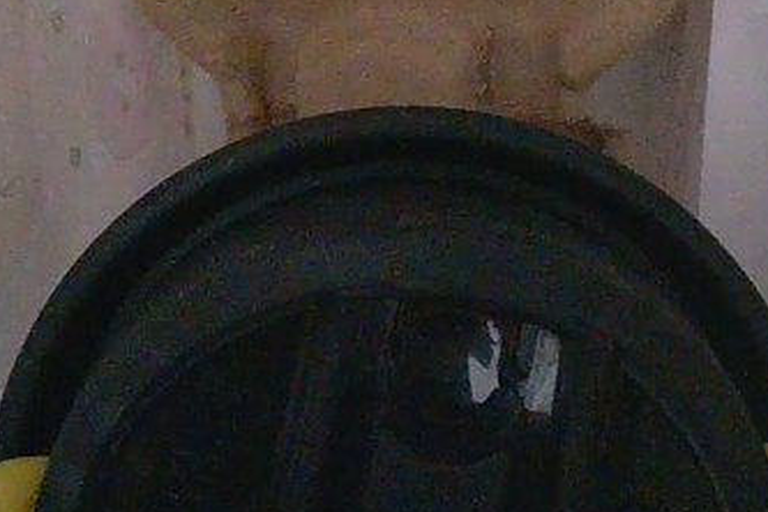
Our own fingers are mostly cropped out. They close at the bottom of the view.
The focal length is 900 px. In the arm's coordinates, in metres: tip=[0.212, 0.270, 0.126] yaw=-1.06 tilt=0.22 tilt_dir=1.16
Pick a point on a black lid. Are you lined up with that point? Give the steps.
Black lid: at (404, 402)
Spot straight below the gripper: (409, 496)
Error right in the image ≈ 0.001 m
Error up in the image ≈ 0.018 m
Image right, in the arm's axes = (cos(yaw), sin(yaw)) = (cos(-1.06), sin(-1.06)) = (0.489, -0.872)
Image up, in the arm's axes = (-sin(yaw), cos(yaw)) = (0.872, 0.489)
Move = error right × image right + error up × image up = 0.001 × (0.489, -0.872) + 0.018 × (0.872, 0.489) = (0.016, 0.008) m
Goal = tip + move = (0.212, 0.270) + (0.016, 0.008) = (0.228, 0.278) m
Distance to move = √(0.016² + 0.008²) = 0.018 m
Lined up (within 0.02 m)? 0.018 < 0.02, so yes
